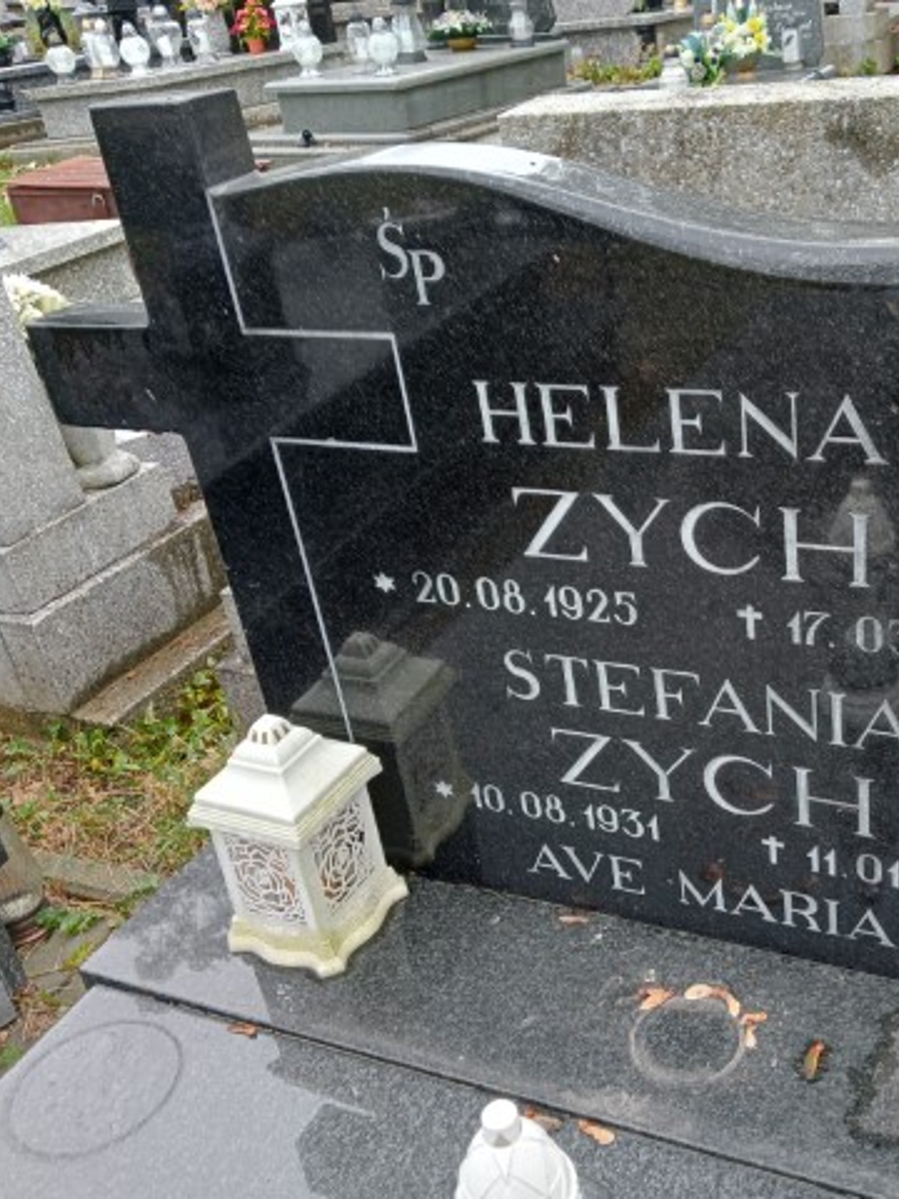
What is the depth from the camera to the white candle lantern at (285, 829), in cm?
107.5
